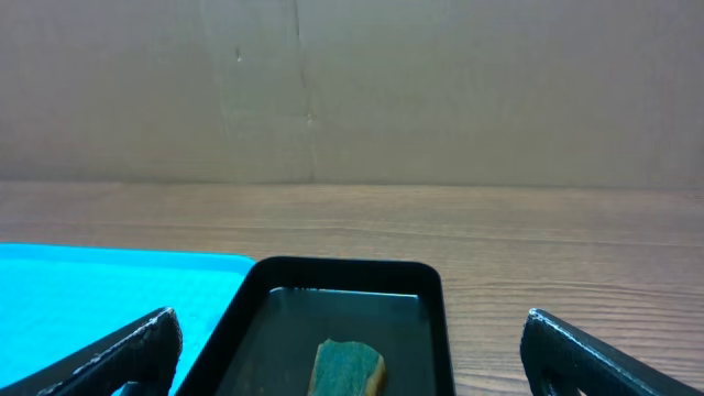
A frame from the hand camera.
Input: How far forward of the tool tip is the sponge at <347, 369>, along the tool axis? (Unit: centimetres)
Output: 11.4
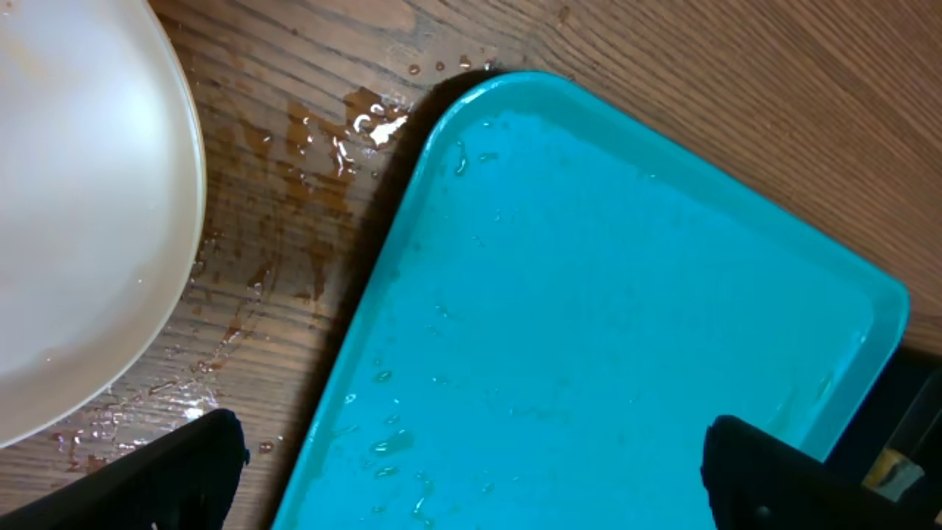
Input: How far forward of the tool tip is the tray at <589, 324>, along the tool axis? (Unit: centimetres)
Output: 15.3
